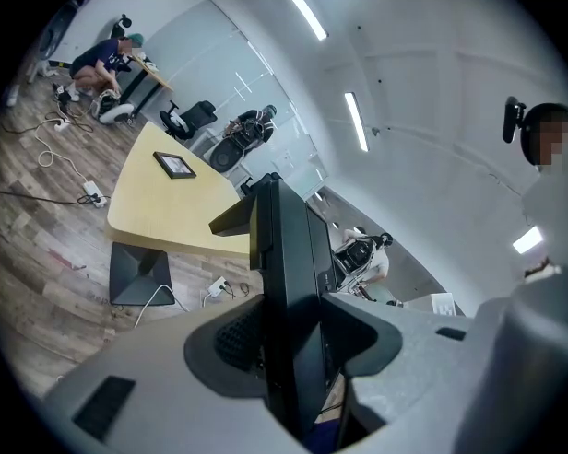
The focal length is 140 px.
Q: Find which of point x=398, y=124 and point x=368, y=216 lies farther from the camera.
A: Point x=368, y=216.
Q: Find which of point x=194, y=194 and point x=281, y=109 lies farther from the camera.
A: Point x=281, y=109.
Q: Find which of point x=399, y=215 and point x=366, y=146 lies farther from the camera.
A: Point x=399, y=215.
